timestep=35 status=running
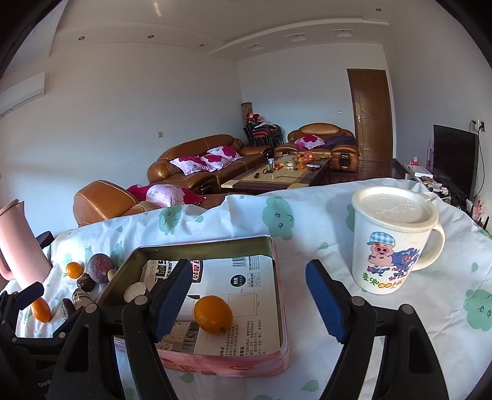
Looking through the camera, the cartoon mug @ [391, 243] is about 12.7 centimeters away.
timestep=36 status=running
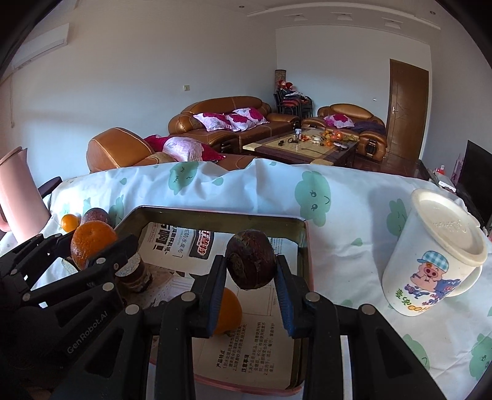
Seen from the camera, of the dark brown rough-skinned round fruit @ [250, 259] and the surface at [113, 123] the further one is the surface at [113, 123].
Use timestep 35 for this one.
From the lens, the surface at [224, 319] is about 15.1 centimeters away.
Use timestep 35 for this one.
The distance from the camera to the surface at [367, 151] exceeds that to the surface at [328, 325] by 338.1 centimeters.
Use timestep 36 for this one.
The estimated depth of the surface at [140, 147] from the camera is 103.1 centimeters.
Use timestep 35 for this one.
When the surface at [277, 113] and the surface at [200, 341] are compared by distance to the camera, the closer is the surface at [200, 341].
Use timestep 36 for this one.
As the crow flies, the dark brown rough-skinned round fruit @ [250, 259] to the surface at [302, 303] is 4.1 centimeters.
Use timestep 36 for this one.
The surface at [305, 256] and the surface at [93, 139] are 157.8 centimeters apart.
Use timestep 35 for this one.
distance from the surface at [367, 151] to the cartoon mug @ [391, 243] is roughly 439.9 centimeters
